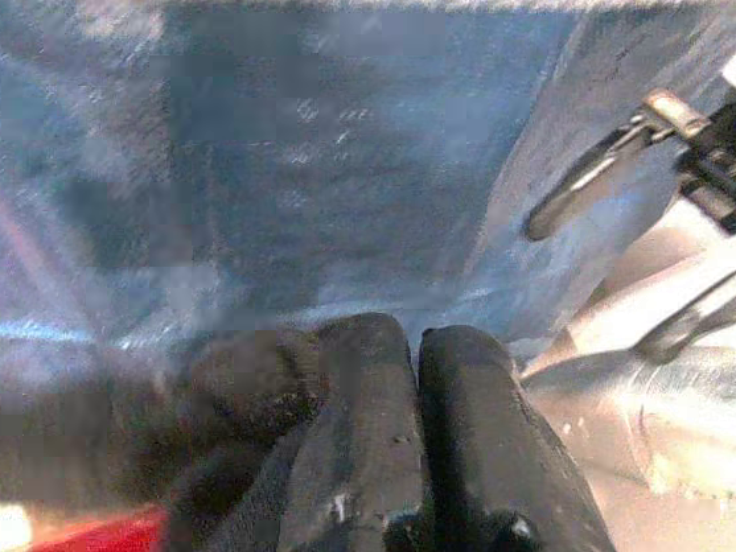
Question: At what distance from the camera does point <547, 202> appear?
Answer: approximately 29.2 cm

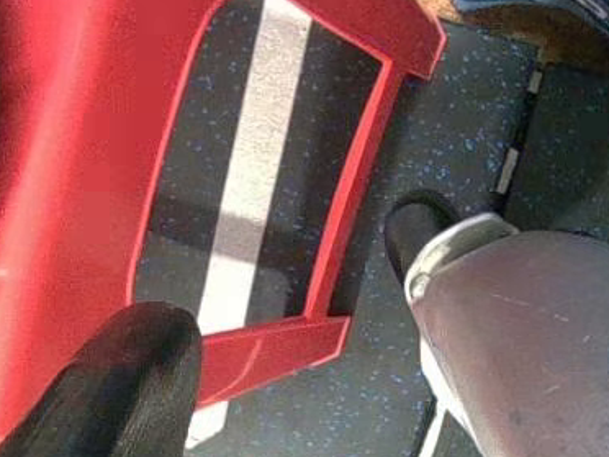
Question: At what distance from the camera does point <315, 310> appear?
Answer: approximately 62.1 cm

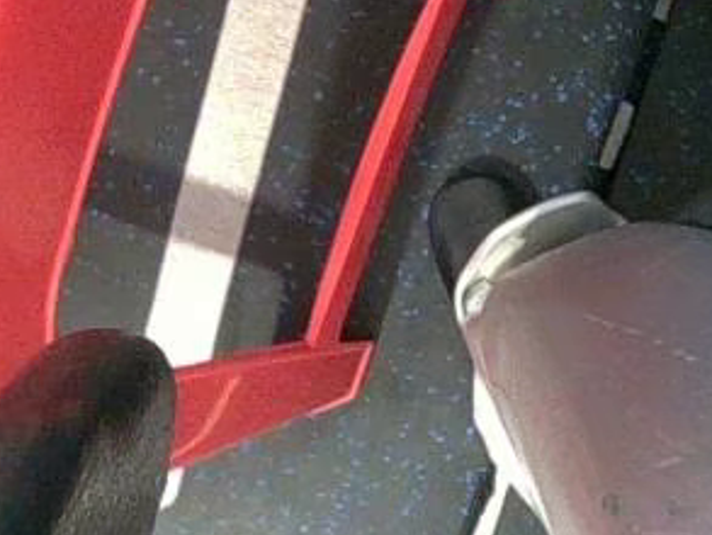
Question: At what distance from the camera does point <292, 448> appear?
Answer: approximately 67.7 cm

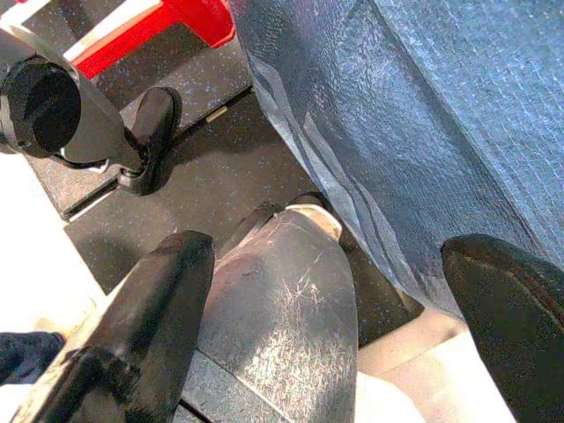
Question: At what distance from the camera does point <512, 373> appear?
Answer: approximately 7.7 cm

